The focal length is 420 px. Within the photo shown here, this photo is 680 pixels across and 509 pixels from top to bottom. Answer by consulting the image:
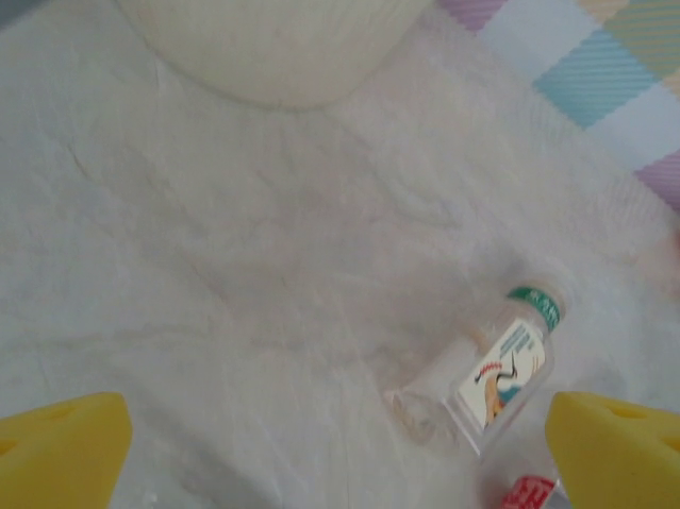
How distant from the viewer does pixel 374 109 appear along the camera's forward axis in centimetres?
35.2

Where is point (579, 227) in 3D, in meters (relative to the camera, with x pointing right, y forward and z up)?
(0.242, 0.422, 0.027)

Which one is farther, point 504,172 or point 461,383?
point 504,172

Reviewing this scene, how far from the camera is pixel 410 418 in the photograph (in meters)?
0.273

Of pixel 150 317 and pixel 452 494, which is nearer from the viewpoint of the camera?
pixel 150 317

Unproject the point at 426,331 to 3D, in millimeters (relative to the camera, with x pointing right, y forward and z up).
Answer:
(62, 302, -55)

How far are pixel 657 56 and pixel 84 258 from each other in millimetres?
534

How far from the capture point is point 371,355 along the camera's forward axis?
276 millimetres

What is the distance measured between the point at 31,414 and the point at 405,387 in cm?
22.4

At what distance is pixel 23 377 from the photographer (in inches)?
7.66

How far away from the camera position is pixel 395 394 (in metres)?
0.274

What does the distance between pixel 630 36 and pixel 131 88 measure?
1.513 feet

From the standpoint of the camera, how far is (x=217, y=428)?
22.3 centimetres

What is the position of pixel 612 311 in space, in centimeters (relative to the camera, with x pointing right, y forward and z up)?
(26.2, 40.1, -5.5)

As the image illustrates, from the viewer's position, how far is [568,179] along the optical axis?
17.42 inches

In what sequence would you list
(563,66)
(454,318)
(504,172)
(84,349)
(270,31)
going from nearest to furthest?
(84,349)
(270,31)
(454,318)
(504,172)
(563,66)

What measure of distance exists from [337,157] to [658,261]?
39.2 centimetres

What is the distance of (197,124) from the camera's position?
27.7cm

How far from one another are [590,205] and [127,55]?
0.448m

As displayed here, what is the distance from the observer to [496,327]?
0.850ft

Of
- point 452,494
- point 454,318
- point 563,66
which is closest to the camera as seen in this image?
point 452,494

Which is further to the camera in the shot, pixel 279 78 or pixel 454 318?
pixel 454 318

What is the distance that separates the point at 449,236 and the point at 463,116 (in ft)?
0.444
